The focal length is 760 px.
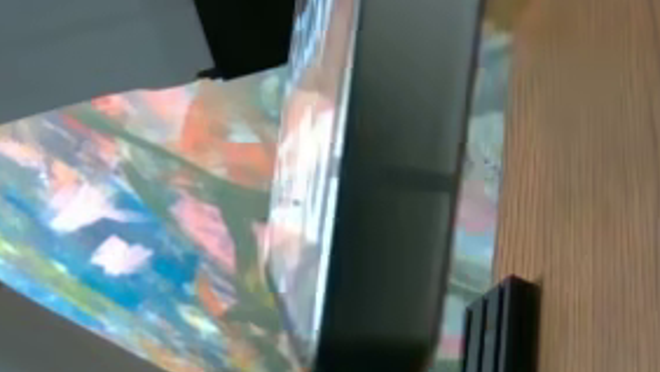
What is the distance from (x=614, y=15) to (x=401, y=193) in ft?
1.947

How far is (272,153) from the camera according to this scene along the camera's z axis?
1051 mm

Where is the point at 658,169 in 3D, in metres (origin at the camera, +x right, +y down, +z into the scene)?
(0.191, -0.009, 0.448)

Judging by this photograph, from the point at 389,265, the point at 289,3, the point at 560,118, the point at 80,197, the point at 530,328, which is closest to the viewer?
the point at 389,265

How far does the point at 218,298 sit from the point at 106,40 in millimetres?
1152

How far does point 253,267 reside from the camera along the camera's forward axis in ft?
4.181

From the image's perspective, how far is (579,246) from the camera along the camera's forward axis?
19.44 inches

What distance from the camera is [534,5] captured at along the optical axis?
75.0 centimetres

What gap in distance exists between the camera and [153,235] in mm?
1269

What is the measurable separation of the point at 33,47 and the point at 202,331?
1.271 m

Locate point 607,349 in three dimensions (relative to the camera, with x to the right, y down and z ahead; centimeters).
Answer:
(15.4, 9.1, 41.9)

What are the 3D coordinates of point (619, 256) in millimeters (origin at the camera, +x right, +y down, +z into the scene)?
(169, 42, 447)

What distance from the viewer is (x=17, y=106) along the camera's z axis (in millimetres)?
270

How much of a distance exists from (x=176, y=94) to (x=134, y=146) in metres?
0.143

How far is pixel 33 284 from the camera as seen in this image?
1.483m

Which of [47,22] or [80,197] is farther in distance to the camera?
[80,197]

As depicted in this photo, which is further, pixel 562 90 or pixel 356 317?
pixel 562 90

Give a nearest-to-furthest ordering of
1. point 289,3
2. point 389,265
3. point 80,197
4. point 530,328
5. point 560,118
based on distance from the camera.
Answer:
point 389,265, point 289,3, point 530,328, point 560,118, point 80,197

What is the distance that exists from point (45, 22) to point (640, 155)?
0.361 metres

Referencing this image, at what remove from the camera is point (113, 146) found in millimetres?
1118

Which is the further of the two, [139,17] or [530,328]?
[530,328]

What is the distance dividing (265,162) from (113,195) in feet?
0.969

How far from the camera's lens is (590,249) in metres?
0.481
